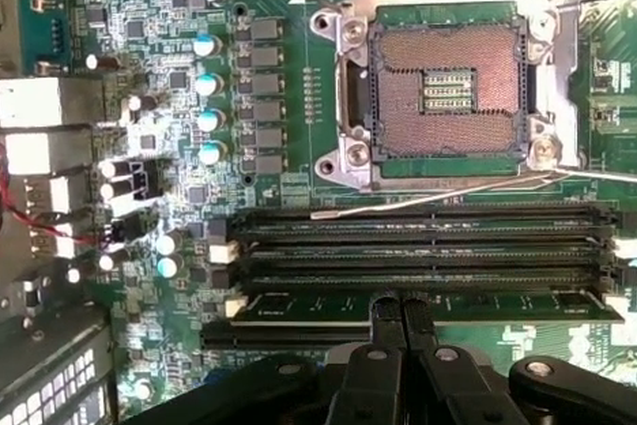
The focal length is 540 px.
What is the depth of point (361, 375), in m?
0.097
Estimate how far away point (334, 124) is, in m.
0.210
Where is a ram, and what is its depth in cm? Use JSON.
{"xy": [498, 301], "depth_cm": 19.3}
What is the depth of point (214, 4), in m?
0.210
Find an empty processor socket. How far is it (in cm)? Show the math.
Pixel: (444, 89)
Endpoints: (371, 92), (522, 87)
Size in the image = sqrt((522 - 371)**2 + (92 - 87)**2) = 151 px
Real size ~ 5.7 cm
Distance = focal length * real size / size in the image = 540 * 5.7 / 151 = 20.4 cm
